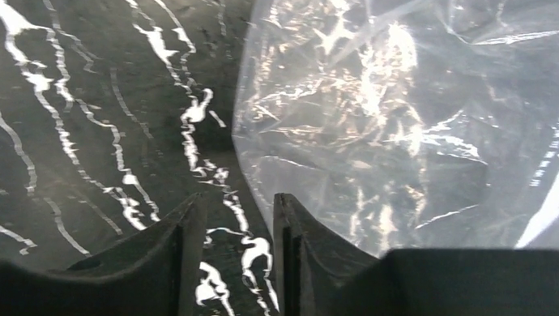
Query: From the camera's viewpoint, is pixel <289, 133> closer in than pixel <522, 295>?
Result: no
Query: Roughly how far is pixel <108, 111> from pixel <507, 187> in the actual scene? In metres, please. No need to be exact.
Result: 0.25
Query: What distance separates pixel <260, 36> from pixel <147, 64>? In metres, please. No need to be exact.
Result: 0.06
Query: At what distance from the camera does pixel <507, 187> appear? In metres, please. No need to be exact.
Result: 0.23
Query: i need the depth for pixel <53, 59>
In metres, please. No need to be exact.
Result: 0.17
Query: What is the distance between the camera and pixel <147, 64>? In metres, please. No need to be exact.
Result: 0.18
